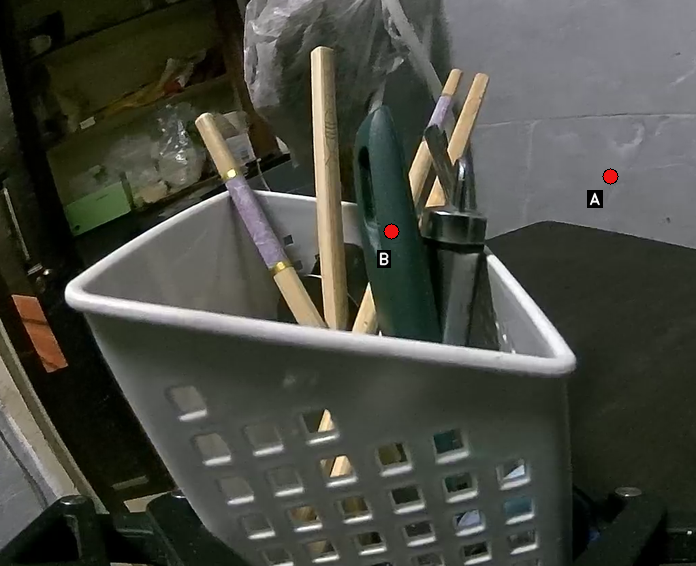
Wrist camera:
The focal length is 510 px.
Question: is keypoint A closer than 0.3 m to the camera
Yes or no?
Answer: no

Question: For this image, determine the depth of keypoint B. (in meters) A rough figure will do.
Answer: 0.13

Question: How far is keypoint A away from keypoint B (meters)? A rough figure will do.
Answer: 0.51

